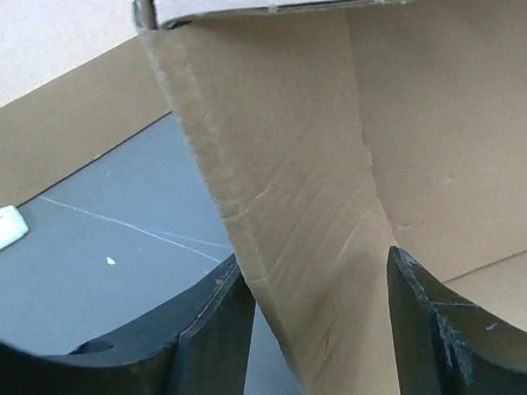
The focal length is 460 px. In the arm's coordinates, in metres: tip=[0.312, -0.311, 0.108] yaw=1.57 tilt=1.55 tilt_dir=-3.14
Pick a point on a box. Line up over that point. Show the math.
Box: at (45, 83)
Going straight down, the gripper lands at: (321, 261)
Offset right in the picture ≈ -0.165 m
Offset up in the picture ≈ 0.142 m
Picture right, in the arm's axes = (cos(yaw), sin(yaw)) = (cos(1.57), sin(1.57)) = (0.001, 1.000)
Picture up, in the arm's axes = (-sin(yaw), cos(yaw)) = (-1.000, 0.001)
Move = offset right * picture right + offset up * picture up = -0.165 * (0.001, 1.000) + 0.142 * (-1.000, 0.001) = (-0.142, -0.165) m
New position = tip + move = (0.312, -0.311) + (-0.142, -0.165) = (0.170, -0.476) m
Length of the move = sqrt((-0.142)^2 + (-0.165)^2) = 0.218 m
Already lined up (within 0.02 m)? 0.218 >= 0.02, so no
